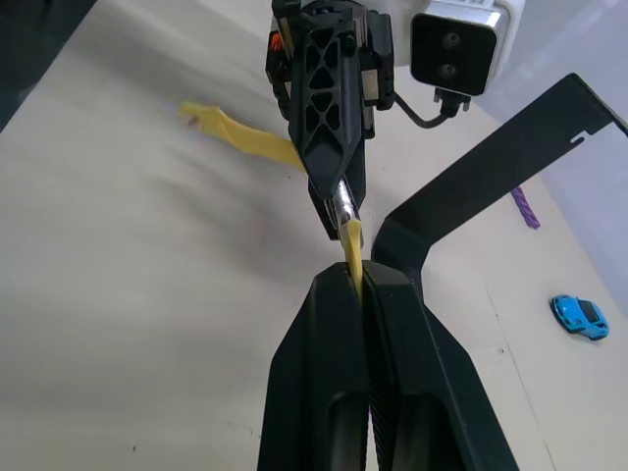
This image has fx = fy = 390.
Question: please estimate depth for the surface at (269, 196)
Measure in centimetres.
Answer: 26.9

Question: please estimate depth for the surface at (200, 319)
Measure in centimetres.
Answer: 18.9

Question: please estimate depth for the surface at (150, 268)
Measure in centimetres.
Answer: 18.9

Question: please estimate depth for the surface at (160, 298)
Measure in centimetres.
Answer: 18.3

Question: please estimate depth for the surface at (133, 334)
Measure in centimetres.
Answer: 16.7

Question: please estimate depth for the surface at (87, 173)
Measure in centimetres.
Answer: 19.7

